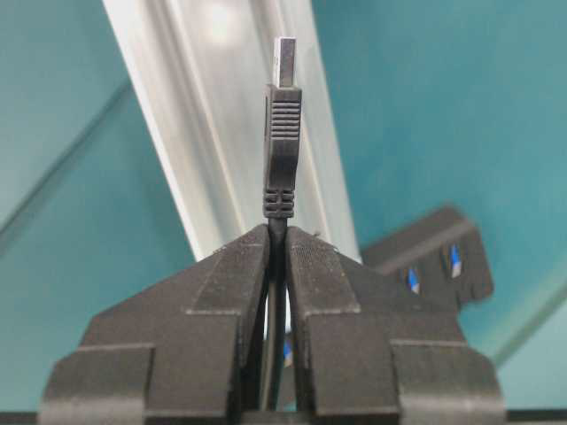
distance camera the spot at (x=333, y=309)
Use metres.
0.088 metres

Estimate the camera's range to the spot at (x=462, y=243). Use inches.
9.8 inches

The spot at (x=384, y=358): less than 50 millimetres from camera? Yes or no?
no

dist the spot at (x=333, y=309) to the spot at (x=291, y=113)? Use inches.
2.8 inches

